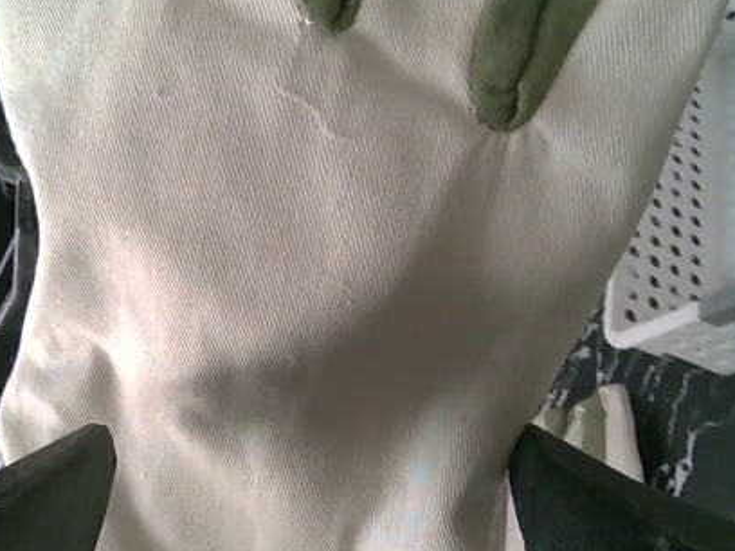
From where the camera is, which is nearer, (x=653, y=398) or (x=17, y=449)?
(x=17, y=449)

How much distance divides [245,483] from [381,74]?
0.280ft

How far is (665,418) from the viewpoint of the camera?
455 mm

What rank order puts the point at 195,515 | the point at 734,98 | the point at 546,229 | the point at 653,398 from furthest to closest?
the point at 734,98 → the point at 653,398 → the point at 195,515 → the point at 546,229

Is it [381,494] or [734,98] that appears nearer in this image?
[381,494]

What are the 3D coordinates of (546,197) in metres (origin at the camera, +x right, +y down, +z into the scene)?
(0.031, -0.013, 0.125)

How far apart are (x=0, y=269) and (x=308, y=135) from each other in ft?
0.40

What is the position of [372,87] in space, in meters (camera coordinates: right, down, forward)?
(0.001, -0.032, 0.126)

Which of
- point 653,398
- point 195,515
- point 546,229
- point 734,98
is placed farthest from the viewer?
point 734,98

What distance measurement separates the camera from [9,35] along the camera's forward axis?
0.14m

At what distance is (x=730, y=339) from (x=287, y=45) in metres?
0.33

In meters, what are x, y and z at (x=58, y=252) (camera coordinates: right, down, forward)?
(-0.062, -0.005, 0.140)

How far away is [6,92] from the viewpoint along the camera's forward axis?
5.39 inches

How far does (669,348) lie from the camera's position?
39.4 cm

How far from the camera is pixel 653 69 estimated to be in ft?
0.38

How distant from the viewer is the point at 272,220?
0.13m

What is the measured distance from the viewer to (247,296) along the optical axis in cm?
13.4

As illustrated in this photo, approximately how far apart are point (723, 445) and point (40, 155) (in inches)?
15.64

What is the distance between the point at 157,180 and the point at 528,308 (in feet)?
0.24

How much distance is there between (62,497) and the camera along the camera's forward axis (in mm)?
115

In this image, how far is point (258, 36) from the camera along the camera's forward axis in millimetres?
127
